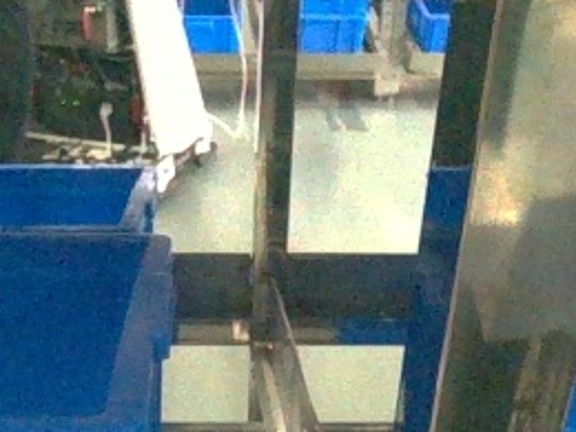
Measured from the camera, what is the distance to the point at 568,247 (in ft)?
0.738

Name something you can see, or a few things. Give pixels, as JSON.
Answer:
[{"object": "steel post", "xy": [515, 326]}]

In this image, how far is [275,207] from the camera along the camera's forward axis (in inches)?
40.21

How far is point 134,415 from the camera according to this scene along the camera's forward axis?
349 millimetres

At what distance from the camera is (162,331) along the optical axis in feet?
1.517

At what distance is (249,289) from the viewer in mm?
1058
